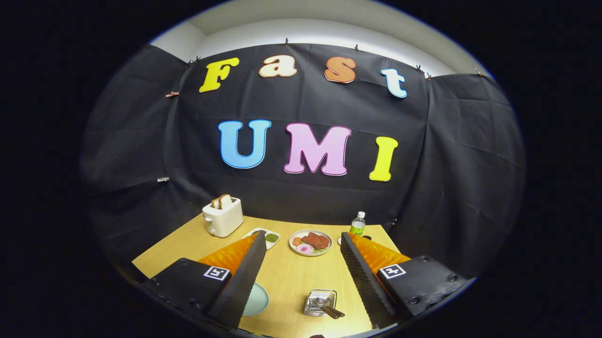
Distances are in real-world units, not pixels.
### Calculate the distance from the spot at x=373, y=180 to the spot at x=193, y=134.
122.3 centimeters

### distance from camera to the spot at x=419, y=188?
80.8 centimeters

### dist the spot at x=380, y=167 to the spot at x=427, y=147?
39.8 centimeters

### Depth of the spot at x=373, y=180 from the viewer?
85.8 centimeters

### distance camera the spot at x=380, y=167
83.5 centimeters

### Estimate the distance from the camera to the spot at x=268, y=155.
84.2 centimeters

